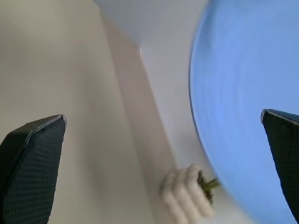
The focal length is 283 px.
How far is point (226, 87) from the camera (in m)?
0.188
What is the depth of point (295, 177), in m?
0.080
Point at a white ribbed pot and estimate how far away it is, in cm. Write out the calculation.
Location: (186, 193)
Opposite edges: (163, 203), (201, 190)
Size in the image = √((201 - 163)² + (203 - 190)²) = 40 px
Real size ≈ 7.8 cm
Distance from the camera = focal length · real size / size in the image = 283 · 7.8 / 40 = 55.2 cm
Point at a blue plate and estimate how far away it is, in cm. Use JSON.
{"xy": [254, 77], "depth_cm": 19.4}
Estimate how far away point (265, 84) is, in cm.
19.4
